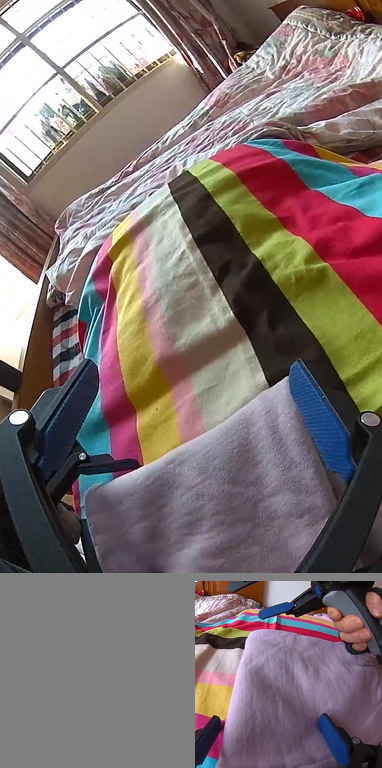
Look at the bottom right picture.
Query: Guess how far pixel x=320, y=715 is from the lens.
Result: The depth is 4 inches.
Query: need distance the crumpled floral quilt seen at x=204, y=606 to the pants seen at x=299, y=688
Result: The distance is about 53 inches.
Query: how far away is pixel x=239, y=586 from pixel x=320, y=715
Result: I get 6 inches.
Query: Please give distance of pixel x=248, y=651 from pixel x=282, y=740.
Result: It comes to 5 inches.
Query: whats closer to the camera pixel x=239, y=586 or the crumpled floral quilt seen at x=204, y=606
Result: Pixel x=239, y=586 sits closer.
